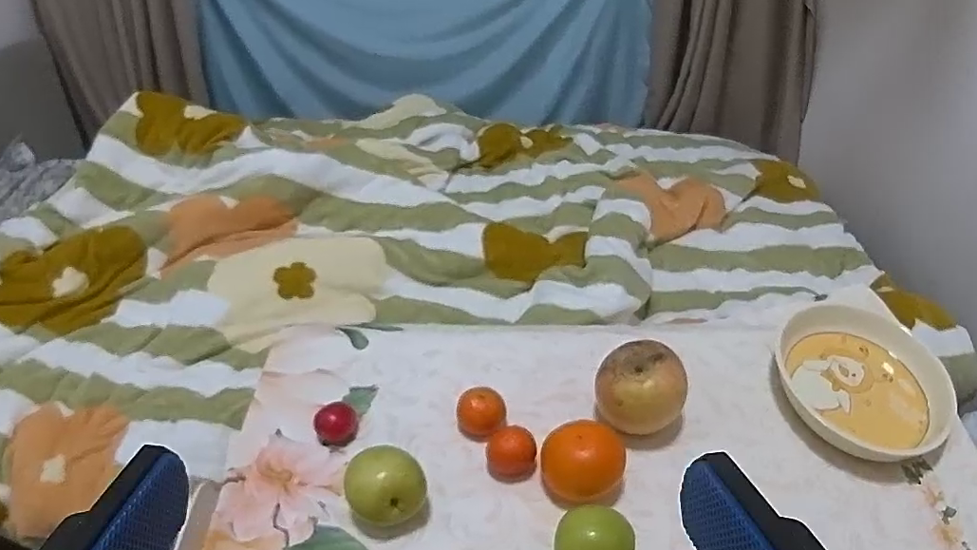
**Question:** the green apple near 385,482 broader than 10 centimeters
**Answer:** No

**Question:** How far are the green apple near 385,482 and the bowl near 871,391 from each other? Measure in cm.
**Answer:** 44

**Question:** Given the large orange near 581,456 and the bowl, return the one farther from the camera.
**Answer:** bowl

